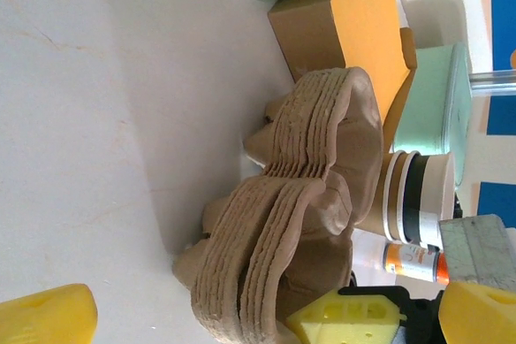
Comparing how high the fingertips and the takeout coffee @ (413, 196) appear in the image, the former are lower.
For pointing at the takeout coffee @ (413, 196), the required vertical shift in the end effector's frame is down.
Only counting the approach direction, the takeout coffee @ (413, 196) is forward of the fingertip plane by 7.2 inches.
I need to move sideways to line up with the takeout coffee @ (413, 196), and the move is 4.9 inches to the right.
